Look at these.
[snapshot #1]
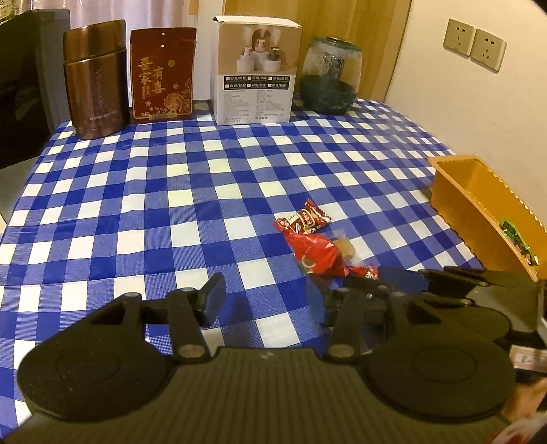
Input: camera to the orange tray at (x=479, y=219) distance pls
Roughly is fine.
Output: ~23 cm
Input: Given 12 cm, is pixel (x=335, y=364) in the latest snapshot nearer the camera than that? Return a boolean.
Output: True
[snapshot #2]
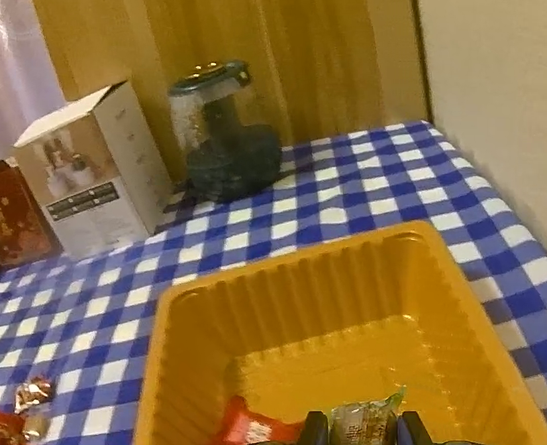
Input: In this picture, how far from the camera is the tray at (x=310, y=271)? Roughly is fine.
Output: ~37 cm
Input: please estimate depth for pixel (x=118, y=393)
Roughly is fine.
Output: ~40 cm
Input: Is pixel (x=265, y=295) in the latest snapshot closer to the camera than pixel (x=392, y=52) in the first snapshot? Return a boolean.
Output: True
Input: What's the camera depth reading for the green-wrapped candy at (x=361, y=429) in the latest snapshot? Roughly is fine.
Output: ~12 cm
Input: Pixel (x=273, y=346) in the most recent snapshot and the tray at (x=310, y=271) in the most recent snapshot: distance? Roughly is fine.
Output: ~7 cm
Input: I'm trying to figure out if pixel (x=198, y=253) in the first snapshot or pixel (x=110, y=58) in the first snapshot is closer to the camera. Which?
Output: Pixel (x=198, y=253) in the first snapshot
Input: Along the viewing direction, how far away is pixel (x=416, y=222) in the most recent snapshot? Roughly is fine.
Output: ~36 cm
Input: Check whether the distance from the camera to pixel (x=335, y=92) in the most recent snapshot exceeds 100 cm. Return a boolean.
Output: False
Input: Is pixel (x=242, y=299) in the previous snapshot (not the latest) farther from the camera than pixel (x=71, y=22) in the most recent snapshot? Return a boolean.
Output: False
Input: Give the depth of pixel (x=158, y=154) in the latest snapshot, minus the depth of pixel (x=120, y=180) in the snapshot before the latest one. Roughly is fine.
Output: 42 cm
